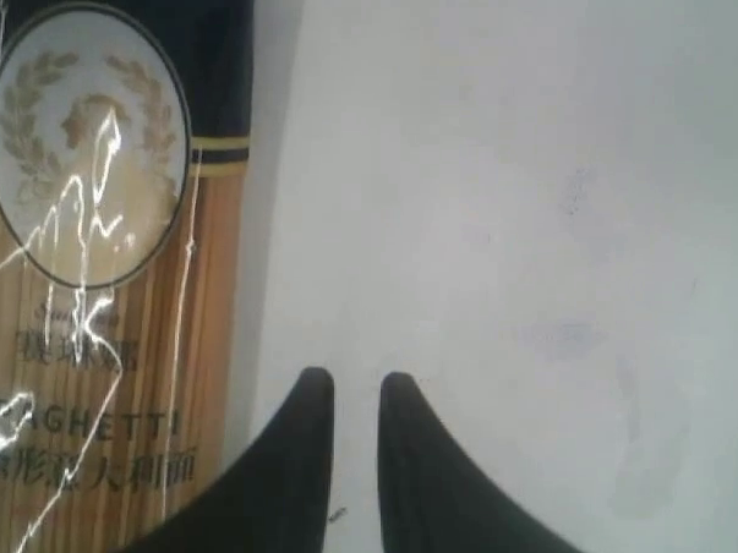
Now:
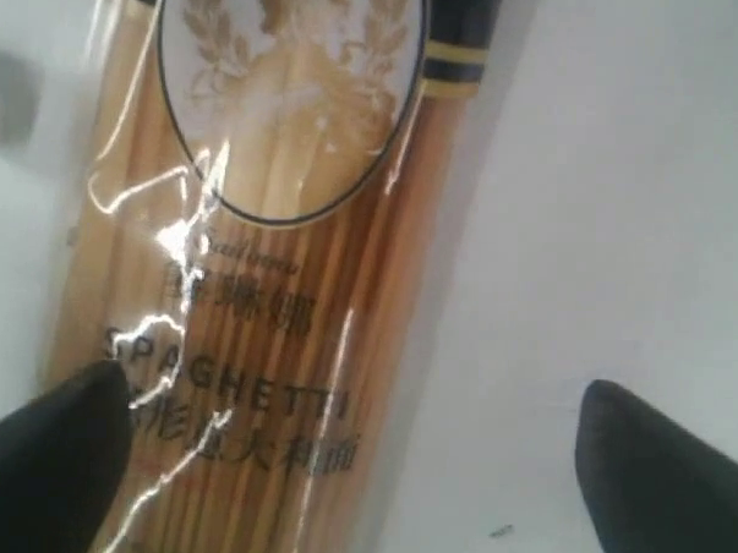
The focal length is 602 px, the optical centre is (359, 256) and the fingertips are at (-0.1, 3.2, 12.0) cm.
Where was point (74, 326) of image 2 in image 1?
out of view
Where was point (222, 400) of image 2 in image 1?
[73, 439]
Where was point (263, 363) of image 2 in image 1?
[102, 401]
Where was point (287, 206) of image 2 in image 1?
[104, 272]
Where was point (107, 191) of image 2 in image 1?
out of view
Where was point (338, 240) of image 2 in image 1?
[150, 291]
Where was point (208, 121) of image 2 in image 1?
[34, 218]
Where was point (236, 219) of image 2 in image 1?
[65, 289]
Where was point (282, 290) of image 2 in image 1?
[109, 339]
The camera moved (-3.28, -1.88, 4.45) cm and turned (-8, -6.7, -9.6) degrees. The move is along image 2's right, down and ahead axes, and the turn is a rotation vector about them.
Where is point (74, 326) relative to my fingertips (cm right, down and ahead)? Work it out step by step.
In image 1: out of view, so can't triangulate
Depth ≈ 14.8 cm
Right of the camera = (x - centre x) * depth / focal length = (74 - 359) * 14.8 / 602 = -7.0 cm
Down from the camera = (y - centre y) * depth / focal length = (326 - 256) * 14.8 / 602 = 1.7 cm
From the fingertips = (right, down, depth) - fingertips = (-7.0, 1.7, 14.8) - (-0.1, 3.2, 12.0) = (-6.9, -1.5, 2.8) cm
Would the fingertips close on that exact spot? no
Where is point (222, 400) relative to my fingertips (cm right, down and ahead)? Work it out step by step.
In image 1: (73, 439)
Lens distortion: small
Corrected for the turn = (73, 439) rotated by (8, 6.7, 9.6) degrees = (144, 304)
Disparity in y = 304 - 400 = -96 px
Pixels from centre = 304 - 256 = 48 px
Depth = (focal length * move down - pixels from centre * move ahead) / disparity = (602 * (-1.88) - 48 * 4.45) / (-96) = (-1131.76 - 213.6) / (-96) = -1345.36 / (-96) = 14.0 cm
Right of the camera = (x - centre x) * depth / focal length = (222 - 359) * 14.0 / 602 = -3.2 cm
Down from the camera = (y - centre y) * depth / focal length = (400 - 256) * 14.0 / 602 = 3.3 cm
From the fingertips = (right, down, depth) - fingertips = (-3.2, 3.3, 14.0) - (-0.1, 3.2, 12.0) = (-3.1, 0.1, 2.0) cm
Would the fingertips close on that exact spot? no
